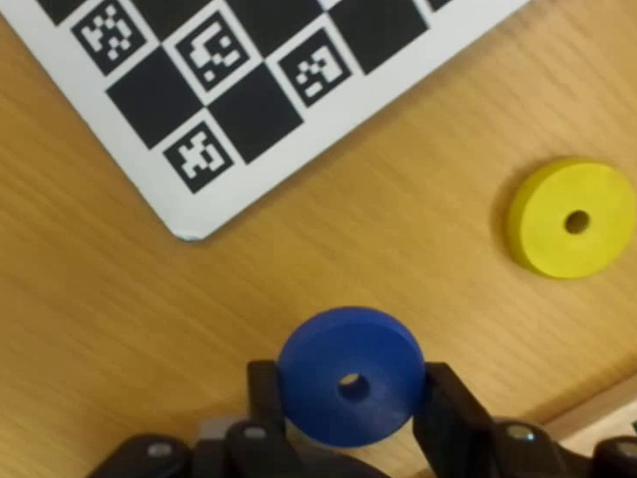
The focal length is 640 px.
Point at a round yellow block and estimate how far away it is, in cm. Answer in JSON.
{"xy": [573, 211], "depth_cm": 19.2}
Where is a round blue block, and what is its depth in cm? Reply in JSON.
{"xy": [349, 358], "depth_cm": 15.9}
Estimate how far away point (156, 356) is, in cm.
21.2
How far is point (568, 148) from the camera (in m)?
0.19
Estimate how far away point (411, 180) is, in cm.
19.4
